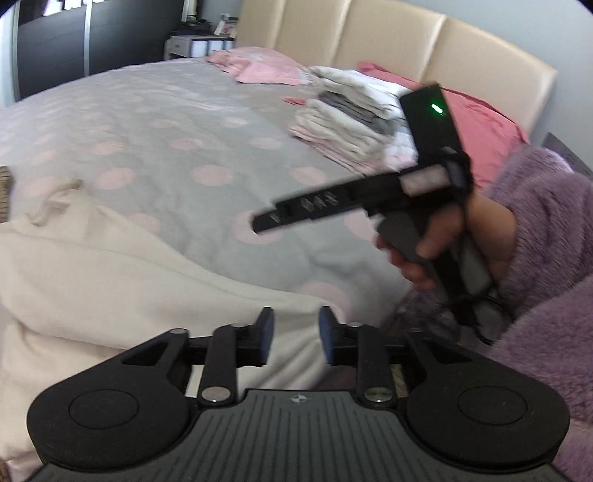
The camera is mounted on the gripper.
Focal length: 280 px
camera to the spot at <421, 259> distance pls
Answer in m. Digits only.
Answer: 0.193
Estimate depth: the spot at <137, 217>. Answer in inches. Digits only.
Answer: 13.4
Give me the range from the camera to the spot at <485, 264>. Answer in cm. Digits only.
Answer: 17.4
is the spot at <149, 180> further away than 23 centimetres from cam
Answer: yes
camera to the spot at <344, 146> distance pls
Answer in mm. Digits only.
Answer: 549
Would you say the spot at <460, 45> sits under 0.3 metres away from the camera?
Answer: no
